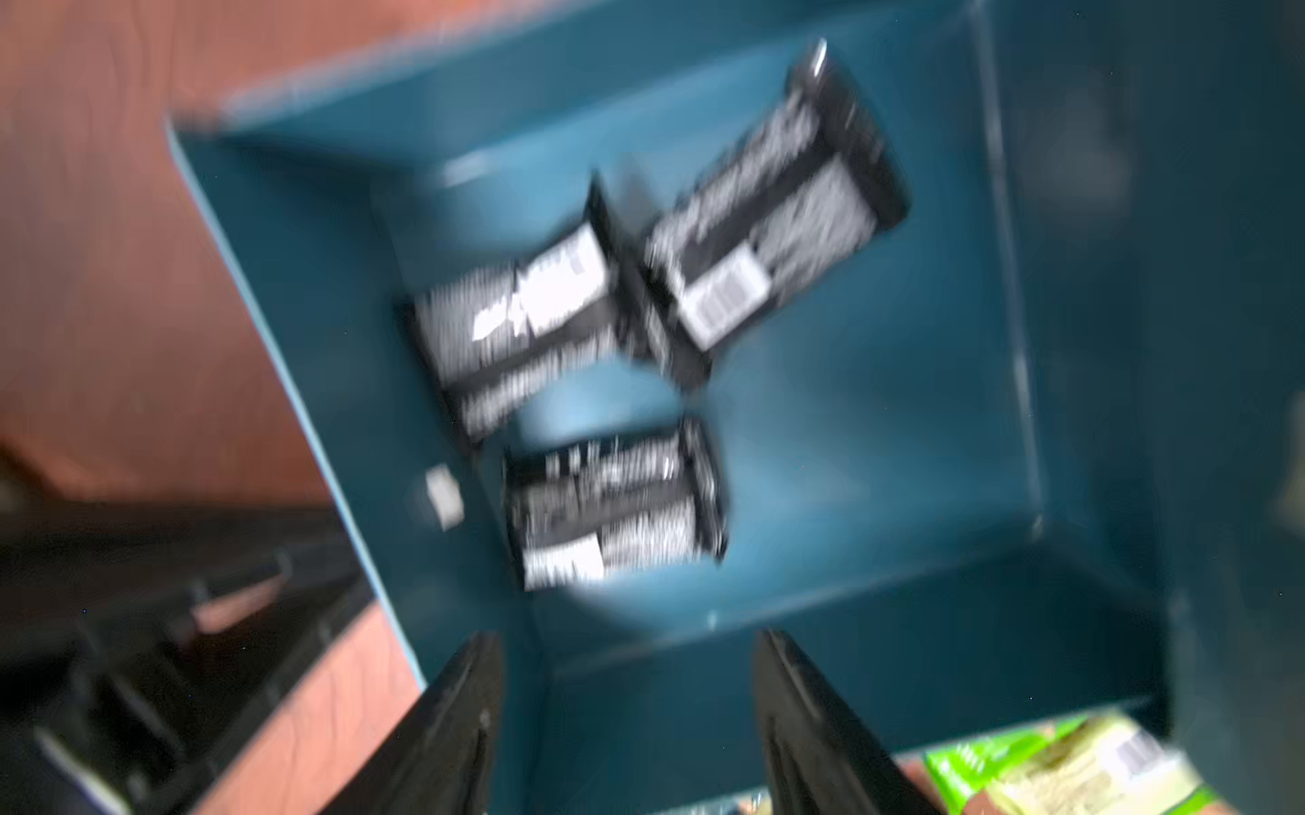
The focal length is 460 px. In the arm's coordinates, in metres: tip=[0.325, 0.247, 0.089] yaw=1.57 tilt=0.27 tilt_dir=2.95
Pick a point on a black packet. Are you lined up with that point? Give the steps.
Black packet: at (618, 502)
Where the gripper would land: (629, 527)
Offset right in the picture ≈ -0.004 m
Offset up in the picture ≈ 0.008 m
Picture right, in the arm's axes = (cos(yaw), sin(yaw)) = (cos(1.57), sin(1.57)) = (0.001, 1.000)
Picture up, in the arm's axes = (-sin(yaw), cos(yaw)) = (-1.000, 0.001)
Move = offset right · picture right + offset up · picture up = -0.004 · (0.001, 1.000) + 0.008 · (-1.000, 0.001) = (-0.008, -0.004) m
Goal = tip + move = (0.325, 0.247) + (-0.008, -0.004) = (0.317, 0.243) m
Length of the move = √((-0.008)² + (-0.004)²) = 0.009 m
Lined up (within 0.02 m)? 0.009 < 0.02, so yes
